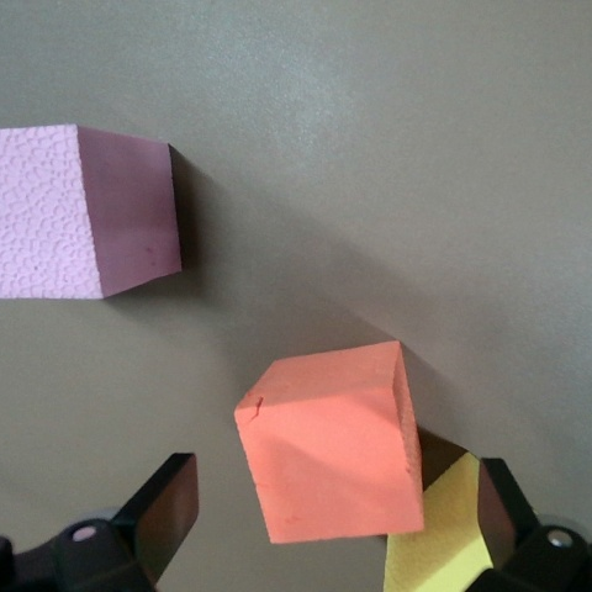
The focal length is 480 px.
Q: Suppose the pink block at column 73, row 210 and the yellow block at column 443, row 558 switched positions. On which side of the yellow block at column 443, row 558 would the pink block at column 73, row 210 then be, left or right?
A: right
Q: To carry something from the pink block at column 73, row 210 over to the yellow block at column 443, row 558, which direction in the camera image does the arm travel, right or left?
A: right
